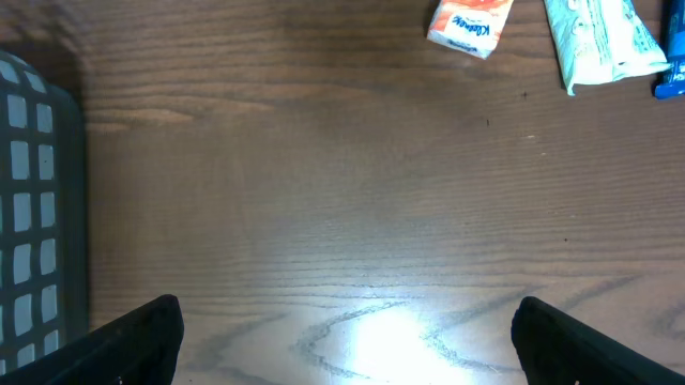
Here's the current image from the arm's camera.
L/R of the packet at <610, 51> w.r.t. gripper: right
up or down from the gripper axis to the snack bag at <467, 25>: up
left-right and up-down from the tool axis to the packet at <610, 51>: right by 0.21 m / up by 0.05 m
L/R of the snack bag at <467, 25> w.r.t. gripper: right
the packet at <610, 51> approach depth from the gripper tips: 0.22 m
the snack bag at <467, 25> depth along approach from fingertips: 0.23 m
